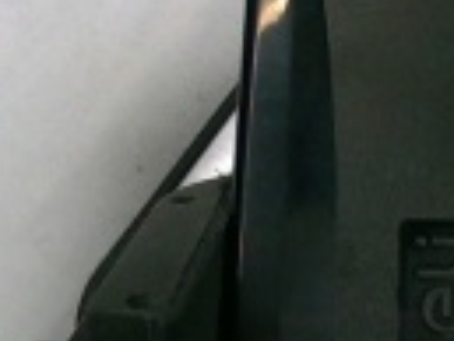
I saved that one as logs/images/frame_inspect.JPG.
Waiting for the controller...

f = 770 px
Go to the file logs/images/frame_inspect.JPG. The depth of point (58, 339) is 0.16 m.
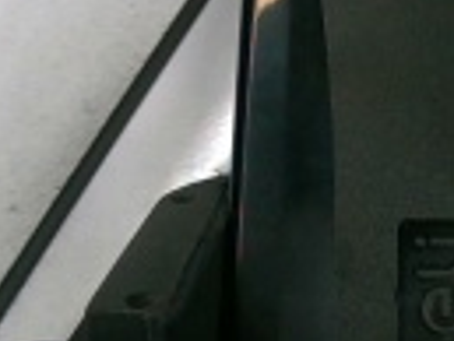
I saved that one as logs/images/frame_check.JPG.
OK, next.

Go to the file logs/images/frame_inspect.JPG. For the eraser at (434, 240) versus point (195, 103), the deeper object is point (195, 103).
